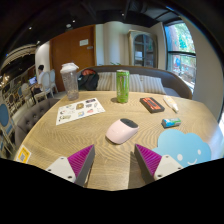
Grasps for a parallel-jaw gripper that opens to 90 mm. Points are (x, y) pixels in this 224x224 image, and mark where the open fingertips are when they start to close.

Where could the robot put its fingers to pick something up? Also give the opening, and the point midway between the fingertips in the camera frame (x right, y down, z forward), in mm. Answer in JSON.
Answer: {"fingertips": [[168, 117], [175, 130]], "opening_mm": 75, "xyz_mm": [222, 45, 267]}

